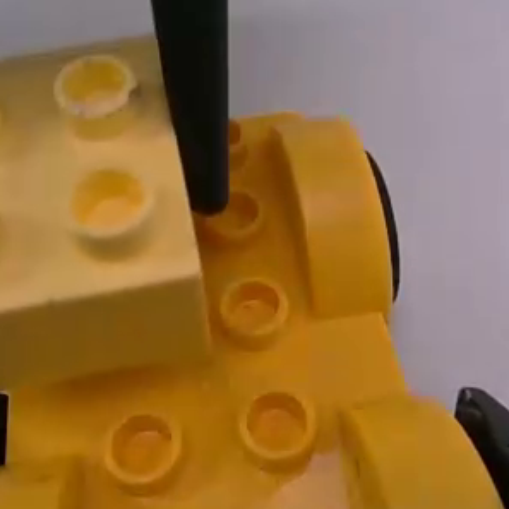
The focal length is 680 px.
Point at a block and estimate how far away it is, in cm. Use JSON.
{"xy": [41, 254], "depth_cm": 6.9}
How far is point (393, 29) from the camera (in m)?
0.166
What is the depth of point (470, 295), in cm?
11.8
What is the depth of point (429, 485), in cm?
6.7
